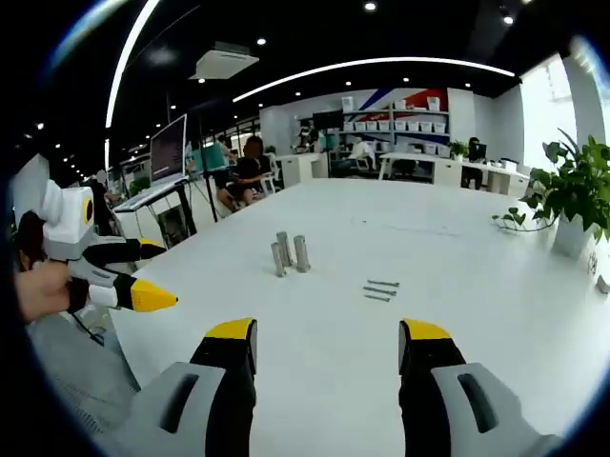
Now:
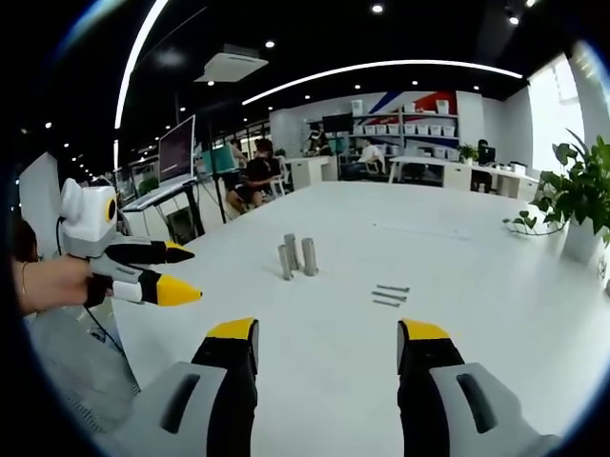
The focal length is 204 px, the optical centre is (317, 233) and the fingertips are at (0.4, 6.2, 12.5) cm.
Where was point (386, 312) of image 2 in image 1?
[377, 307]
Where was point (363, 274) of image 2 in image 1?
[354, 270]
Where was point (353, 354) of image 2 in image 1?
[347, 349]
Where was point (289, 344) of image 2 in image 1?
[285, 340]
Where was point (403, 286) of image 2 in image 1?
[393, 281]
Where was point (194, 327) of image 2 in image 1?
[188, 327]
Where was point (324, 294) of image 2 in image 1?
[317, 291]
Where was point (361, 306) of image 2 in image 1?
[354, 302]
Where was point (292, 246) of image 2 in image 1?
[284, 243]
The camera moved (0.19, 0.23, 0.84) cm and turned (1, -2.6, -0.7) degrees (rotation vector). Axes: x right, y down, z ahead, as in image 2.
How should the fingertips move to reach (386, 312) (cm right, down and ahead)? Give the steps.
In image 1: (377, 307)
Lens distortion: small
With the camera's turn undone = (377, 307) rotated by (-1, 2.6, 0.7) degrees = (387, 313)
Shift in x = 387 - 386 = 1 px, too small to triangulate
Depth ≈ 25.0 cm
Right of the camera ≈ 9.3 cm
Down from the camera ≈ 10.6 cm
From the fingertips = (right, down, depth) - fingertips = (9.3, 10.6, 25.0) - (0.4, 6.2, 12.5) = (8.9, 4.4, 12.5) cm
If I closed now, would that point be between the fingertips? no
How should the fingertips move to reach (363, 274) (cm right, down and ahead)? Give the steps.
In image 1: (354, 270)
Lens distortion: small
With the camera's turn undone = (354, 270) rotated by (-1, 2.6, 0.7) degrees = (363, 275)
Shift in y = 275 - 274 = 1 px, too small to triangulate
Depth ≈ 33.7 cm
Right of the camera ≈ 7.9 cm
Down from the camera ≈ 7.0 cm
From the fingertips = (right, down, depth) - fingertips = (7.9, 7.0, 33.7) - (0.4, 6.2, 12.5) = (7.5, 0.8, 21.2) cm
If I closed now, would that point be between the fingertips? no
